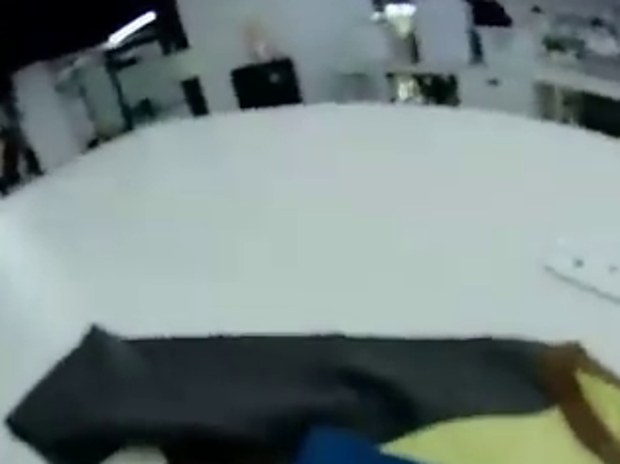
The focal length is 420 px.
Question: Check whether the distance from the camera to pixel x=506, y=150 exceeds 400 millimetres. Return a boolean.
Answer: true

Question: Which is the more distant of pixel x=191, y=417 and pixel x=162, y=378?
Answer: pixel x=162, y=378

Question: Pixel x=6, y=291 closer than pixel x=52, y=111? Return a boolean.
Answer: true

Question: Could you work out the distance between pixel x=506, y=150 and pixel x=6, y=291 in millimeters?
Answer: around 723 millimetres

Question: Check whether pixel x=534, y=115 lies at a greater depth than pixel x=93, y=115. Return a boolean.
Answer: false

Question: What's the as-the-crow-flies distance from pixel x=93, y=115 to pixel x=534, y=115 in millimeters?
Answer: around 5357 millimetres

